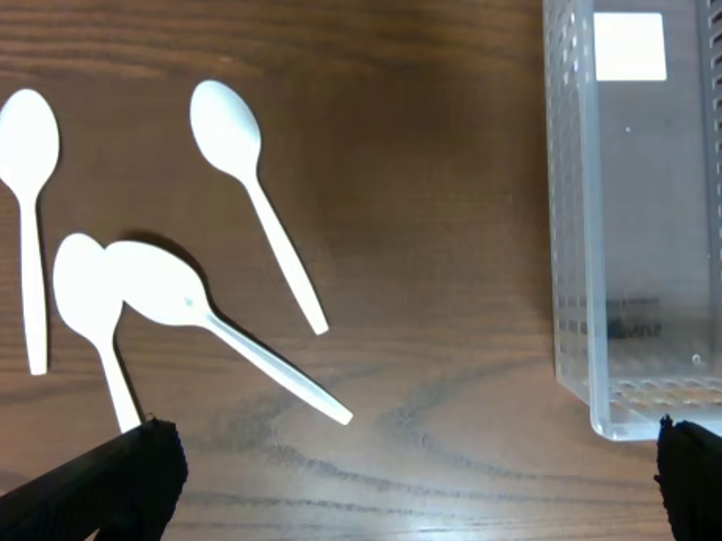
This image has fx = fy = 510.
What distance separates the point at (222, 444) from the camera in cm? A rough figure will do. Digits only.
31

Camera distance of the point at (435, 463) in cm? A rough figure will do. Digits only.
30

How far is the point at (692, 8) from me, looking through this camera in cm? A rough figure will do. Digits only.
31

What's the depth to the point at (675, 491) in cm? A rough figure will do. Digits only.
8

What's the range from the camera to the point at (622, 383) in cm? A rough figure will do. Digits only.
29

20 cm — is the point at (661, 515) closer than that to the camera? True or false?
false

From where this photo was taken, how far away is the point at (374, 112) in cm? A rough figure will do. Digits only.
31

